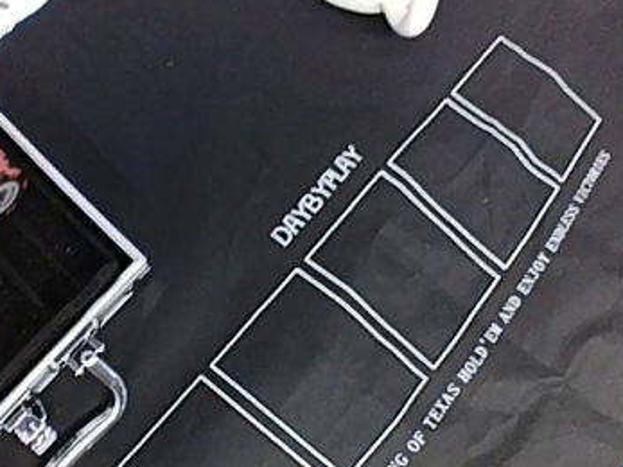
Prompt: What's the depth of the spot at (485, 286) in this frame? [cm] Roughly is fine.
Response: Roughly 35 centimetres

Prompt: what is distance of the spot at (230, 11) to the camera
[cm] Roughly is fine.
Response: Roughly 38 centimetres

Prompt: Measured from the camera, is the spot at (622, 333) farther than the spot at (121, 374)?
Response: Yes

Prompt: For this image, is the spot at (523, 234) less than 70 centimetres away from the camera?
Response: Yes

Prompt: What's the distance to the spot at (469, 279) from the camera position? [cm] Roughly is fine.
Response: Roughly 35 centimetres

Prompt: What is the distance between the camera and the spot at (122, 387)? [cm] Roughly is fine.
Response: Roughly 29 centimetres

